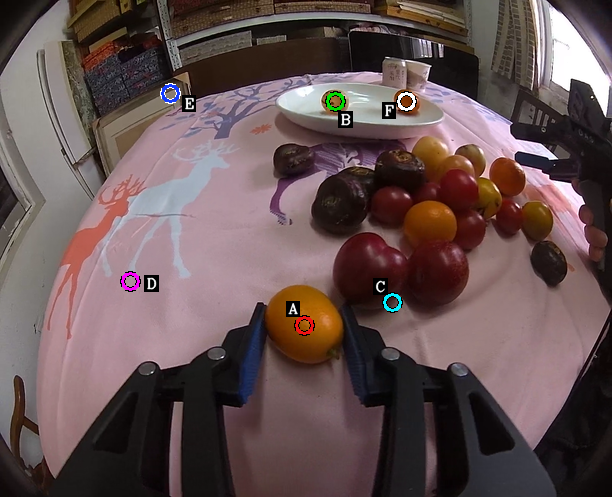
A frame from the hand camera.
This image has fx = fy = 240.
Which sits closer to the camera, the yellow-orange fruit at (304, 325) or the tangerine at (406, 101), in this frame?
the yellow-orange fruit

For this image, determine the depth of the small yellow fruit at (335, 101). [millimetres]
approximately 281 mm

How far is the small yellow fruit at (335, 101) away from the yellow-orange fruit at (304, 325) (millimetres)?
approximately 308 mm

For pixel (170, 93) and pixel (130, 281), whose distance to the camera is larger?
pixel (170, 93)

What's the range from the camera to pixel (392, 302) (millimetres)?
approximately 130 mm

